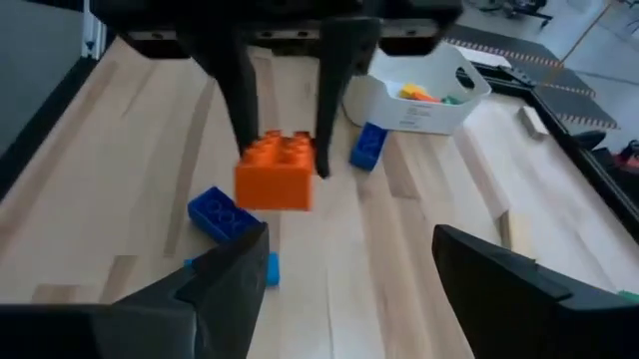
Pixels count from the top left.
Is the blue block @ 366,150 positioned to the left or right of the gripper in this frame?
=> right
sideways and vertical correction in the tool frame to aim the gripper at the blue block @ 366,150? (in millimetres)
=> 39 mm to the right and 47 mm down
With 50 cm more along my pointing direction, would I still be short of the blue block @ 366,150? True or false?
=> false
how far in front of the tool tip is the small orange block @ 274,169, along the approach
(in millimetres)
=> 30 mm
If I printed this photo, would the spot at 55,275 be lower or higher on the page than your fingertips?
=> lower
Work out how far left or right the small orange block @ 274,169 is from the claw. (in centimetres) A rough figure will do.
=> 3 cm to the left
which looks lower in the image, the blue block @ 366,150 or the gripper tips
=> the gripper tips
